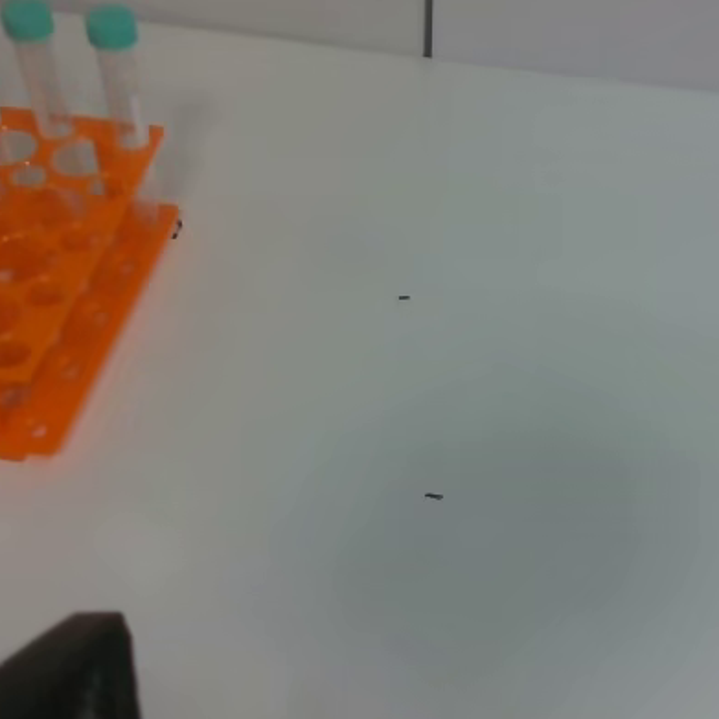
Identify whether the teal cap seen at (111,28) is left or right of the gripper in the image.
Easy: left.
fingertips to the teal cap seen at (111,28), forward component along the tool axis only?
Close to 40.2 cm.
